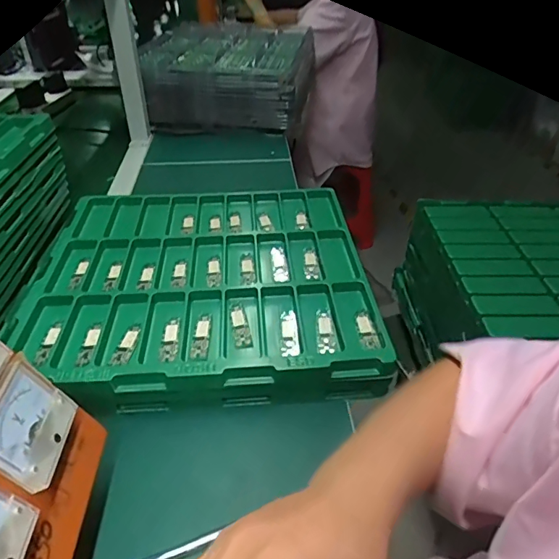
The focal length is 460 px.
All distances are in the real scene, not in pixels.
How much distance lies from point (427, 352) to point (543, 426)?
547 mm

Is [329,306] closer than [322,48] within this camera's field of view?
Yes

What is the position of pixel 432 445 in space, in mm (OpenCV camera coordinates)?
(89, 97, 266)

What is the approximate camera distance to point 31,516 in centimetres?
27.1

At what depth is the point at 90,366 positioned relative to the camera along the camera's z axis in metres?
0.443

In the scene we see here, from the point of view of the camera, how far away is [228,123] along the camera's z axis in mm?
1007

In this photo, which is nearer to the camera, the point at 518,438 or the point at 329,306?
the point at 518,438

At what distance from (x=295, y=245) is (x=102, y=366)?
29.3 cm

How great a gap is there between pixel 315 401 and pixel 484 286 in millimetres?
313

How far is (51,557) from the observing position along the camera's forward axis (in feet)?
0.941

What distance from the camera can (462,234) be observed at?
73.8 cm

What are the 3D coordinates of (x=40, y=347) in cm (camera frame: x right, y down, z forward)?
(-25.0, 7.1, 47.9)

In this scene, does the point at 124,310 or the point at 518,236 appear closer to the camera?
the point at 124,310

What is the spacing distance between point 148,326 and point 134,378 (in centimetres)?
7.5

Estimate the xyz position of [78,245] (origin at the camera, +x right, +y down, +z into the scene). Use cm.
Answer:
(-26.8, -4.6, 61.1)

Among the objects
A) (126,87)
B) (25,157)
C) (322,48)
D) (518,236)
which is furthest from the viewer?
(322,48)

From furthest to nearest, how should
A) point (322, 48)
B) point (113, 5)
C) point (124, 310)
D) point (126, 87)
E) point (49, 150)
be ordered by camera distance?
1. point (322, 48)
2. point (126, 87)
3. point (113, 5)
4. point (49, 150)
5. point (124, 310)

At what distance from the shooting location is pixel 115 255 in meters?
0.602

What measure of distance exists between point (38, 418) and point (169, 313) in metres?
0.219

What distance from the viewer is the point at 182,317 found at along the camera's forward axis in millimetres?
513

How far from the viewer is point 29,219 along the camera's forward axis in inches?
24.20

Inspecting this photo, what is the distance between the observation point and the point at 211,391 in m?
0.453

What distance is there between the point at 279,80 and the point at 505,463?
2.787 feet
